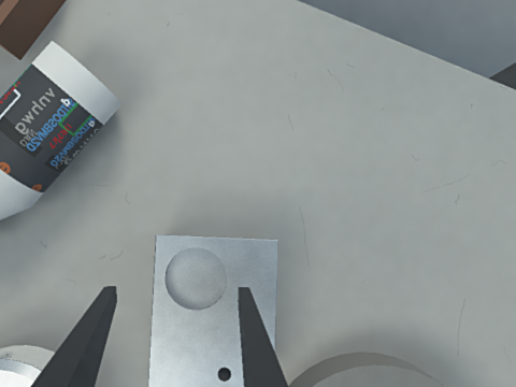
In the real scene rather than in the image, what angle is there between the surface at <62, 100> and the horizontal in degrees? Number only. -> 24
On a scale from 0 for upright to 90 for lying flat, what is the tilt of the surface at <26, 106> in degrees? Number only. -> 88
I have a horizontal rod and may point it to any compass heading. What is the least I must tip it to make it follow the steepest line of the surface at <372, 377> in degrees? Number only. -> 0
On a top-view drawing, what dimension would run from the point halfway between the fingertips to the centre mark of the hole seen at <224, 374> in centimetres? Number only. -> 5
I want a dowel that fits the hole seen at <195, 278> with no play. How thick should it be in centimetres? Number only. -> 3
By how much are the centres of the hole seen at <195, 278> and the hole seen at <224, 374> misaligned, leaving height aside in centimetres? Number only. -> 5
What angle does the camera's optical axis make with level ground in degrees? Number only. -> 84
